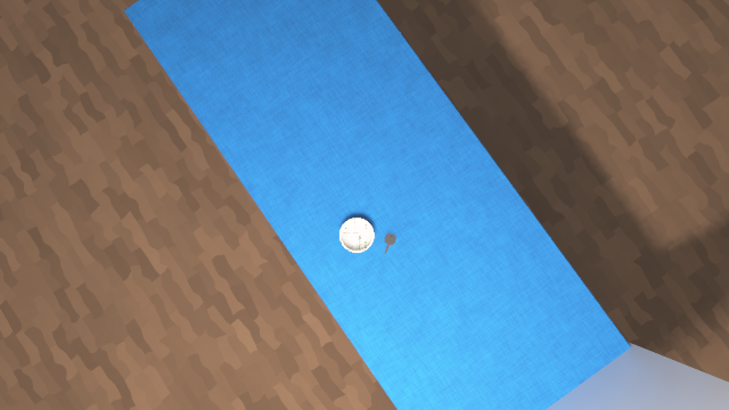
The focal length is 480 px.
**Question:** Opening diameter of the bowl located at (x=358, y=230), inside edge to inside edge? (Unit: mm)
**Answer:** 74

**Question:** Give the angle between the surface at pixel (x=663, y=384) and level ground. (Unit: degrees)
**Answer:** 90

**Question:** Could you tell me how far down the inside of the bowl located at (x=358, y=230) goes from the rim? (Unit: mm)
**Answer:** 18

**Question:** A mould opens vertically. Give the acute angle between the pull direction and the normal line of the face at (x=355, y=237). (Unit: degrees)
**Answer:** 1

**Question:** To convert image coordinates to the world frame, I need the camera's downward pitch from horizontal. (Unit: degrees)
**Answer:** 86

